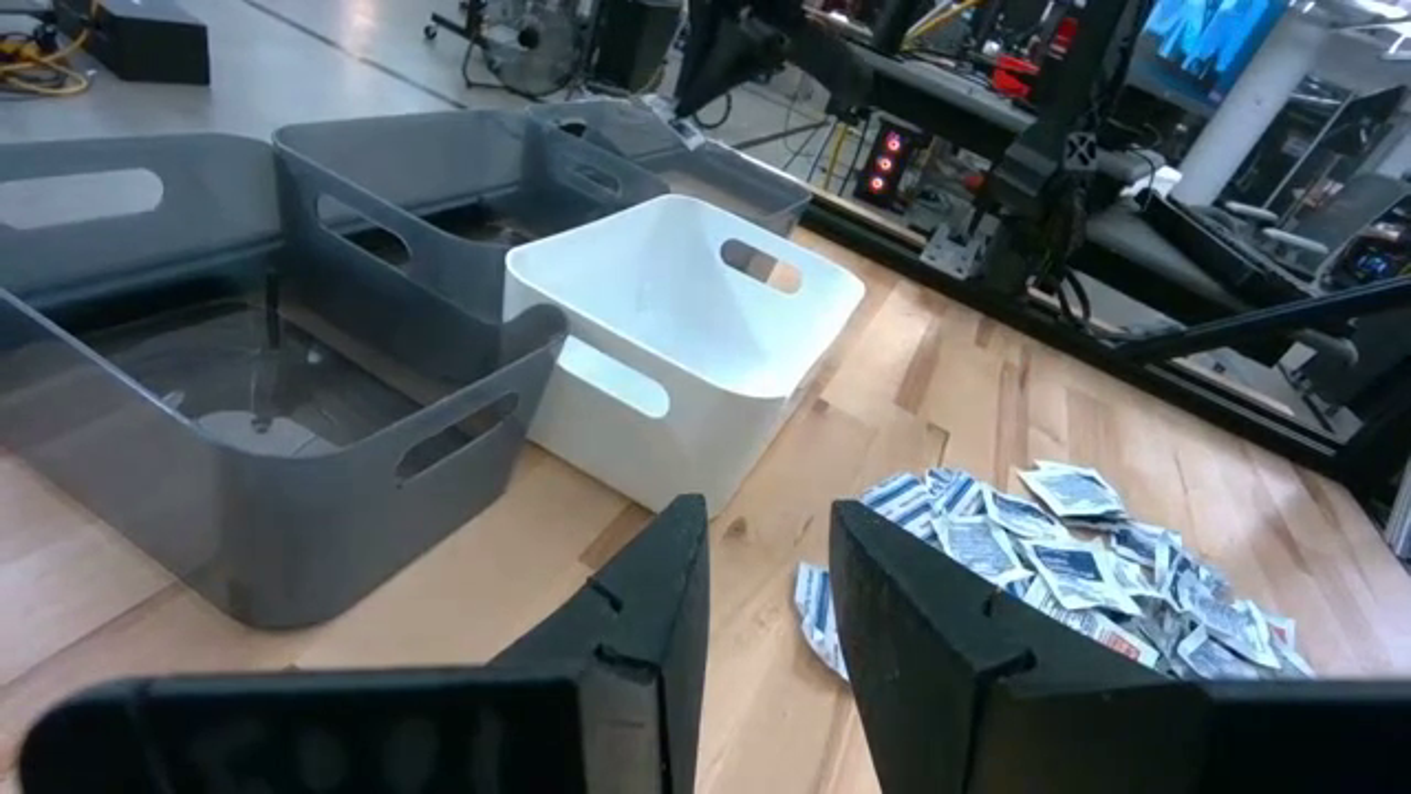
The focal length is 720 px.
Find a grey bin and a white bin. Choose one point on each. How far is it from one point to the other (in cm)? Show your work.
Grey bin: at (261, 400), depth ≈ 33.6 cm
White bin: at (644, 349), depth ≈ 28.9 cm
Offset across the image ≈ 18.8 cm
Depth offset = 33.6 − 28.9 = 4.7 cm
Distance = √(offset across the image² + depth offset²) = √(18.8² + 4.7²) = 19.4 cm
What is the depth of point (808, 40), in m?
0.492
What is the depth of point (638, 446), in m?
0.322
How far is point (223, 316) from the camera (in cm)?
37.1
